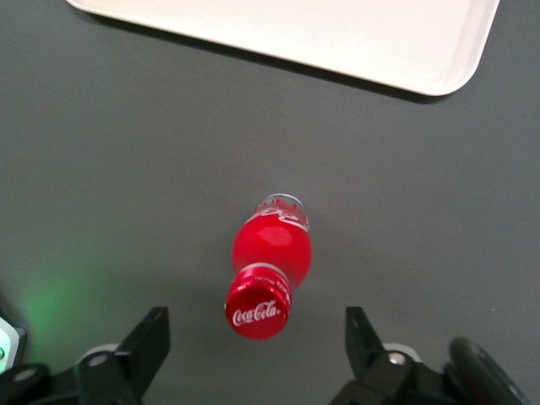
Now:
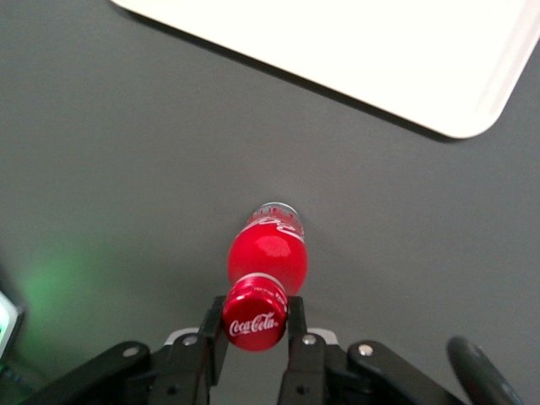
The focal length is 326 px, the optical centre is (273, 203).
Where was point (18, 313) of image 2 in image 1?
[20, 335]
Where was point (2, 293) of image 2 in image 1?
[1, 316]
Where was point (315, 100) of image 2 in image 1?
[289, 78]
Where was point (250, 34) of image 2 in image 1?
[214, 20]
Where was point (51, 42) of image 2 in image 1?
[17, 56]
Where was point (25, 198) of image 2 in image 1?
[13, 217]
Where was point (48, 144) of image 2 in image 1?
[29, 160]
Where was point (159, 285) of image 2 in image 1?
[157, 288]
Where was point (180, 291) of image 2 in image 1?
[179, 291]
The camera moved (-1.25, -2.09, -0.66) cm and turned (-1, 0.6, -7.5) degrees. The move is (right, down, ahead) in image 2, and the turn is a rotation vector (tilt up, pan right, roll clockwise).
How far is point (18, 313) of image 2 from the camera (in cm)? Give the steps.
Same point in image 1: (20, 335)
Lens distortion: small
With the camera's turn undone = (20, 335) rotated by (1, -0.6, 7.5) degrees = (1, 295)
Parallax in y = 295 - 313 = -18 px
Pixels from centre = 295 - 203 = 92 px
Depth = (focal length * move down - pixels from centre * move ahead) / parallax = (326 * (-2.09) - 92 * (-0.66)) / (-18) = (-681.34 - (-60.72)) / (-18) = -620.62 / (-18) = 34.5 cm
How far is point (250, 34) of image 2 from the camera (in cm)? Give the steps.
Same point in image 1: (214, 20)
Lens distortion: small
With the camera's turn undone = (214, 20) rotated by (1, -0.6, 7.5) degrees = (235, 6)
Parallax in y = 6 - 34 = -28 px
Pixels from centre = 6 - 203 = -197 px
Depth = (focal length * move down - pixels from centre * move ahead) / parallax = (326 * (-2.09) - (-197) * (-0.66)) / (-28) = (-681.34 - 130.02) / (-28) = -811.36 / (-28) = 29.0 cm
